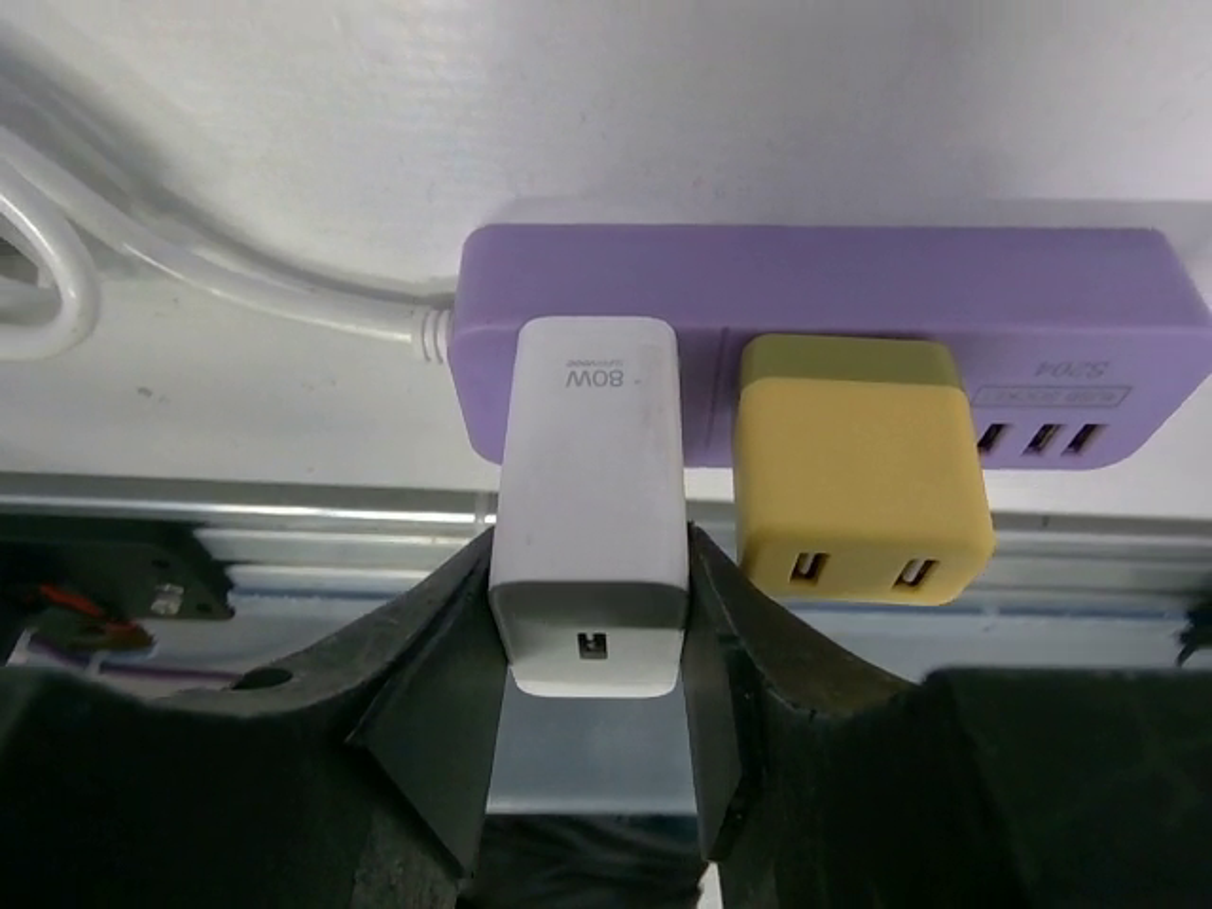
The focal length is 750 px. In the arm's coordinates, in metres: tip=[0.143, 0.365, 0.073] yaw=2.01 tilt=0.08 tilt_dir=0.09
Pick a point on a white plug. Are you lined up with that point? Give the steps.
White plug: pixel (591, 563)
Going straight down, the gripper lands at: (594, 543)
Error right in the picture ≈ 0.001 m
Error up in the picture ≈ 0.028 m (measured parallel to the ground, though from here the point appears below the landing spot)
Picture right, in the arm's axes = (cos(yaw), sin(yaw)) = (cos(2.01), sin(2.01)) = (-0.425, 0.905)
Picture up, in the arm's axes = (-sin(yaw), cos(yaw)) = (-0.905, -0.425)
Move = error right × picture right + error up × picture up = 0.001 × (-0.425, 0.905) + 0.028 × (-0.905, -0.425) = (-0.026, -0.011) m
Target = tip + move = (0.143, 0.365) + (-0.026, -0.011) = (0.117, 0.354) m
Distance to move = √((-0.026)² + (-0.011)²) = 0.028 m
Lined up (within 0.02 m)? 0.028 ≥ 0.02, so no
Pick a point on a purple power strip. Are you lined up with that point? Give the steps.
Purple power strip: pixel (1074, 332)
Going straight down, the gripper lands at: (594, 543)
Error right in the picture ≈ 0.095 m
Error up in the picture ≈ 0.026 m
Picture right, in the arm's axes = (cos(yaw), sin(yaw)) = (cos(2.01), sin(2.01)) = (-0.425, 0.905)
Picture up, in the arm's axes = (-sin(yaw), cos(yaw)) = (-0.905, -0.425)
Move = error right × picture right + error up × picture up = 0.095 × (-0.425, 0.905) + 0.026 × (-0.905, -0.425) = (-0.064, 0.075) m
Target = tip + move = (0.143, 0.365) + (-0.064, 0.075) = (0.079, 0.440) m
Distance to move = √((-0.064)² + 0.075²) = 0.099 m
Lined up (within 0.02 m)? 0.099 ≥ 0.02, so no
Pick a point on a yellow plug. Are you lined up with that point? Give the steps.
Yellow plug: pixel (860, 481)
Going straight down, the gripper lands at: (594, 543)
Error right in the picture ≈ 0.047 m
Error up in the picture ≈ 0.023 m
Picture right, in the arm's axes = (cos(yaw), sin(yaw)) = (cos(2.01), sin(2.01)) = (-0.425, 0.905)
Picture up, in the arm's axes = (-sin(yaw), cos(yaw)) = (-0.905, -0.425)
Move = error right × picture right + error up × picture up = 0.047 × (-0.425, 0.905) + 0.023 × (-0.905, -0.425) = (-0.041, 0.033) m
Target = tip + move = (0.143, 0.365) + (-0.041, 0.033) = (0.102, 0.398) m
Distance to move = √((-0.041)² + 0.033²) = 0.053 m
Lined up (within 0.02 m)? 0.053 ≥ 0.02, so no
